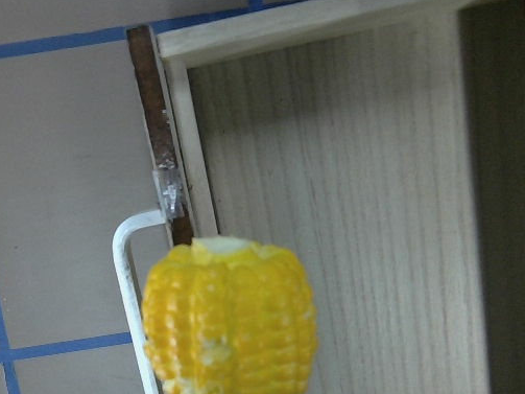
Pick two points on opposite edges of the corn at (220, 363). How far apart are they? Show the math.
True span ~ 4.2 cm
Endpoints: (153, 368), (312, 357)
Span in pixels = sqrt((312 - 153)**2 + (368 - 357)**2) = 159 px
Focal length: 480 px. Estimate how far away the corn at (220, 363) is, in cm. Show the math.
Depth = focal length * true span / span in pixels = 480 * 4.2 / 159 = 12.7 cm
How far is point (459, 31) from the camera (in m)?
0.252
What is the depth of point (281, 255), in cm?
13.3
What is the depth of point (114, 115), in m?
0.376
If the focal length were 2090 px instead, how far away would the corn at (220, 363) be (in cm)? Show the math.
Depth = focal length * true span / span in pixels = 2090 * 4.2 / 159 = 55.2 cm
